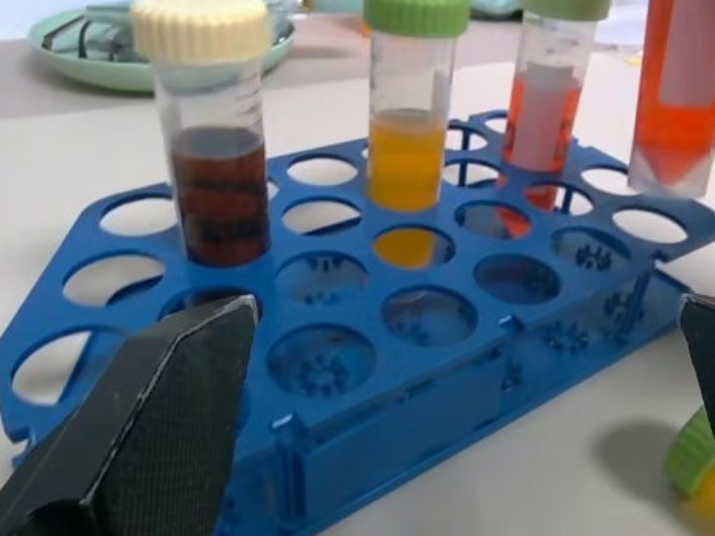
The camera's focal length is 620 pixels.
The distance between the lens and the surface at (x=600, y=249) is 22 cm.
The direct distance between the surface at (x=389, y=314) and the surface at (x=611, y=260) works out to 9 cm.
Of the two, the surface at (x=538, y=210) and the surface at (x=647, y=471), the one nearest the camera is the surface at (x=647, y=471).
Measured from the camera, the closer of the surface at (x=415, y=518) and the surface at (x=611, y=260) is the surface at (x=415, y=518).
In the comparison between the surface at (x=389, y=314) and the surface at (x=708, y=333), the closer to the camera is the surface at (x=708, y=333).
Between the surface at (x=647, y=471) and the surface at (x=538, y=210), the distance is 10 cm.
